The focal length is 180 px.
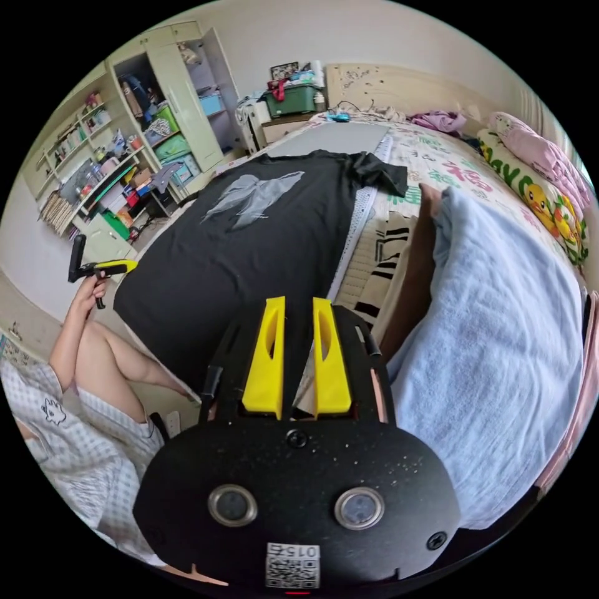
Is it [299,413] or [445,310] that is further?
[299,413]

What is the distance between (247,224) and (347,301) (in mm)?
358

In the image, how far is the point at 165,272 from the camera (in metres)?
0.454

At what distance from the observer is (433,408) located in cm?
13.1

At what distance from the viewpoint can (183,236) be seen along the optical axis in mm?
522

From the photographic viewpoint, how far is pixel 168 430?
0.568 m

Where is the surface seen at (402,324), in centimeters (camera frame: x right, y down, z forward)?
(15.0, 3.0, 23.0)

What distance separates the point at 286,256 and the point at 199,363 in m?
0.296

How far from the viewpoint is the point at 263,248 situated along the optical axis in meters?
0.409

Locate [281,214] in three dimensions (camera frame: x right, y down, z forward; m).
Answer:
(-0.054, -0.251, 0.458)

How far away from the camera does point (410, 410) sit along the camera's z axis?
0.451ft

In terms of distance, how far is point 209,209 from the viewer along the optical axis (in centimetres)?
57.2

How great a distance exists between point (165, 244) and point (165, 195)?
8.460 ft

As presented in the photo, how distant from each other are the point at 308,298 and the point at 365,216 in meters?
0.283

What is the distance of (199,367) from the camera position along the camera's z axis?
314mm

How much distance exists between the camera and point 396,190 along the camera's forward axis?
43.5 cm

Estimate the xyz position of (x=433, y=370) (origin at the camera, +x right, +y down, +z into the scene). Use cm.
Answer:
(14.0, 6.9, 14.4)

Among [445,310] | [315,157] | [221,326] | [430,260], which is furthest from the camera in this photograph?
[315,157]

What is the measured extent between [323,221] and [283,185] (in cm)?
28.0

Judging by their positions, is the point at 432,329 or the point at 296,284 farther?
the point at 296,284

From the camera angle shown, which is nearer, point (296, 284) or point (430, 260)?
point (430, 260)

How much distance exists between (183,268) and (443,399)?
616mm

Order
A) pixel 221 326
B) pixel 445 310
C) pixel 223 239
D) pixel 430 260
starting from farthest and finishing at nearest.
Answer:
pixel 223 239
pixel 221 326
pixel 430 260
pixel 445 310
